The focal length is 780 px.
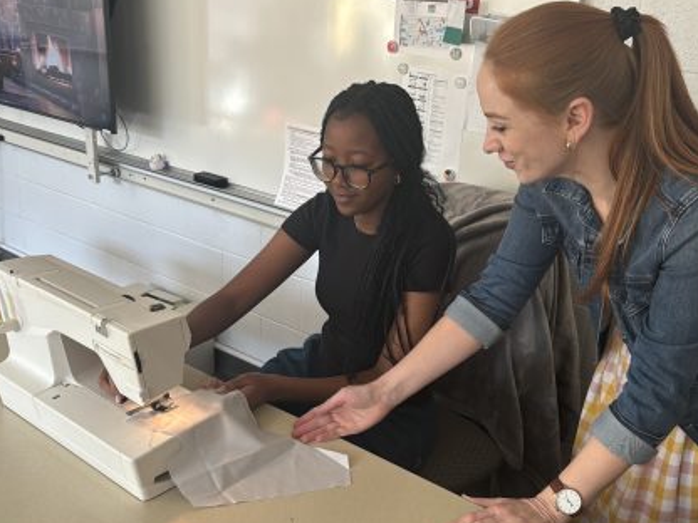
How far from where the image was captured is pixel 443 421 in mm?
1676

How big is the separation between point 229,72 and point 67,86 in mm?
672

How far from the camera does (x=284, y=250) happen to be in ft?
5.61

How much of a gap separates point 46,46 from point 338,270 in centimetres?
174

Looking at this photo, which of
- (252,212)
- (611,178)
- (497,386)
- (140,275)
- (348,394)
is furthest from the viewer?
(140,275)

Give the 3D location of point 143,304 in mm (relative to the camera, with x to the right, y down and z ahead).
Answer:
(-288, 60, 1107)

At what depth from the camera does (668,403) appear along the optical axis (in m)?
1.01

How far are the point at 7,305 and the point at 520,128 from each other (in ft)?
2.72

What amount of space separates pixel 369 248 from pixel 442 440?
1.42ft

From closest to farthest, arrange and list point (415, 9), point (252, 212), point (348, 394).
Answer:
point (348, 394) → point (415, 9) → point (252, 212)

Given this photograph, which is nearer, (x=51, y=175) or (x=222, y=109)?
(x=222, y=109)

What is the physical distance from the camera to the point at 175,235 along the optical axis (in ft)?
9.41

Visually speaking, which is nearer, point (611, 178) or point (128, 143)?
point (611, 178)

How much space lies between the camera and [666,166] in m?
1.02

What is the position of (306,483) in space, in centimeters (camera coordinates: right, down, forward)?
(-6, 31, 109)

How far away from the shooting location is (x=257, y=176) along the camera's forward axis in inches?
98.5

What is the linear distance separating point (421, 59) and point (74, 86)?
1.36 m

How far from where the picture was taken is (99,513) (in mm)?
1025

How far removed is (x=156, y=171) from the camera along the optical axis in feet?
9.13

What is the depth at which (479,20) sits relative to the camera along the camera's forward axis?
1853 millimetres

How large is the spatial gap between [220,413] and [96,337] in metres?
0.21

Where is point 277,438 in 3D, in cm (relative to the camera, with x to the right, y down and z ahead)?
(-11, 27, 119)

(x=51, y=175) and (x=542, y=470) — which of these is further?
(x=51, y=175)
